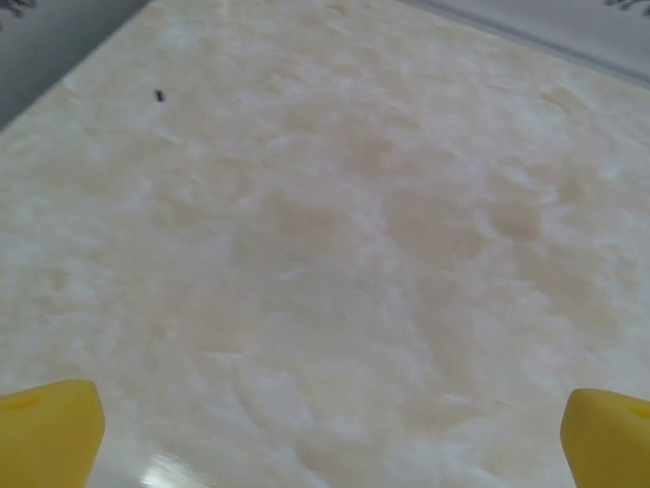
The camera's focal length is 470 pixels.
Query: Checking: how far is the spot at (291,388) from my camera right now in centimetres? Just the number.
Result: 25.4
Query: Checking: how far is the spot at (383,19) from my camera right now in centimetres? Just the number.
Result: 42.5
Query: Checking: how far is the spot at (370,148) from my camera right now in centimetres? Just the number.
Result: 34.5
Query: Checking: how far is the spot at (613,482) from my camera right now in centimetres? Just the number.
Result: 7.8
